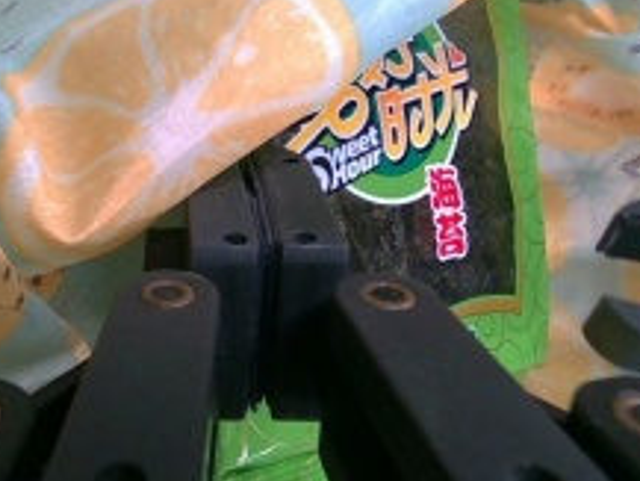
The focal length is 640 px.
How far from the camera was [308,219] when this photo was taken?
0.283 ft

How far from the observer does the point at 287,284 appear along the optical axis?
8.1cm

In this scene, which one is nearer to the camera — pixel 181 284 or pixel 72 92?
pixel 181 284

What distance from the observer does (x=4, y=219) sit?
0.083m

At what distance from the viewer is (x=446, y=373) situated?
0.065 metres

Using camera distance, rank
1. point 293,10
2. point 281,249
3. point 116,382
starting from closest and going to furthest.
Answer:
point 116,382, point 281,249, point 293,10

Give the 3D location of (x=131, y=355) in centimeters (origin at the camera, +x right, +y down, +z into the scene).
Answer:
(-1.9, 1.2, 6.2)

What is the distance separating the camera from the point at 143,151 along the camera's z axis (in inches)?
3.48

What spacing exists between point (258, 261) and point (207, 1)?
0.157 feet

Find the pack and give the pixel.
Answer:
(423,122)

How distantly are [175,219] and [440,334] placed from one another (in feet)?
0.137

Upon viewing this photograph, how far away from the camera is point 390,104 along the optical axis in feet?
0.503

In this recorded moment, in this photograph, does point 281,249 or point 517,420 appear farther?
point 281,249

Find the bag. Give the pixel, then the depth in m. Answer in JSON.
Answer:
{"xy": [63, 122], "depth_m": 0.095}

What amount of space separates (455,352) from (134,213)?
4.7cm

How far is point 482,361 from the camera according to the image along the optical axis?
0.068m

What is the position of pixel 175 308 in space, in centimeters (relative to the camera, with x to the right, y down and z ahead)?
(-1.6, 0.8, 7.1)

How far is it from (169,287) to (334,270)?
20mm

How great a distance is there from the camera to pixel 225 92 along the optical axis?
99 millimetres
